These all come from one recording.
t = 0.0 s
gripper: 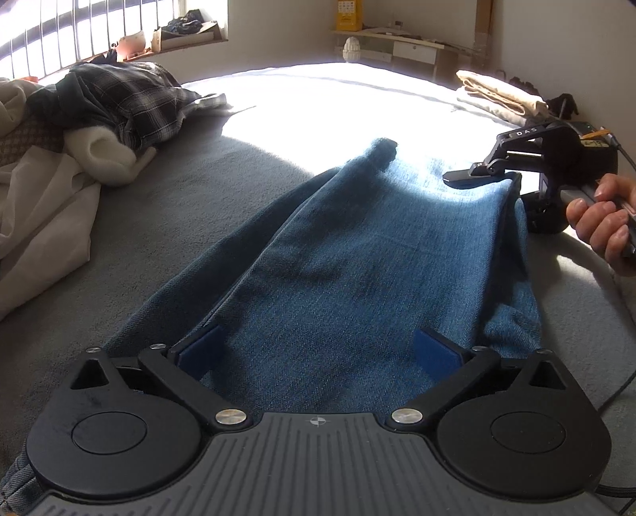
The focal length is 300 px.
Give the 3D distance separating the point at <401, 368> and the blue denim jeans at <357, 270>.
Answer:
0.070 m.
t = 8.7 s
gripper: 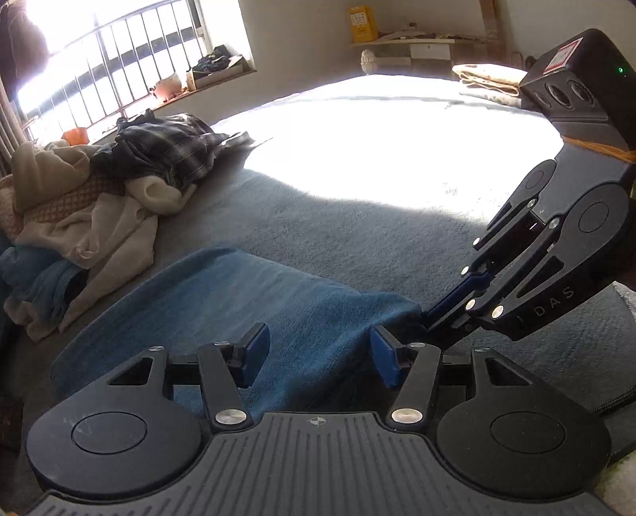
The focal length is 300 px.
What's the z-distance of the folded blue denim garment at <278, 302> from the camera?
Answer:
0.224 m.
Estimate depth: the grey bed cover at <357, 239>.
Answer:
0.309 m.
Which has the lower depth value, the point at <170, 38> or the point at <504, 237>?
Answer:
The point at <504, 237>.
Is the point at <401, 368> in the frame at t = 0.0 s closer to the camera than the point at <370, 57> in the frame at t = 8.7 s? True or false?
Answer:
True.
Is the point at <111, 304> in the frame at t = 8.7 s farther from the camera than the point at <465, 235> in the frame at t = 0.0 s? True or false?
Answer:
True.
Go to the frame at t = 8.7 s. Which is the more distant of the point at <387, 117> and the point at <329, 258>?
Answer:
The point at <387, 117>.
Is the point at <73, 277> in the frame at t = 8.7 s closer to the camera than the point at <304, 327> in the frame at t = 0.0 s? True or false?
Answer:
False.
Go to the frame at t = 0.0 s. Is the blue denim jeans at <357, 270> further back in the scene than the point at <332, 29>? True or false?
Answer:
False.
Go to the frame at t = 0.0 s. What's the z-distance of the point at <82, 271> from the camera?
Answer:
0.192 m.
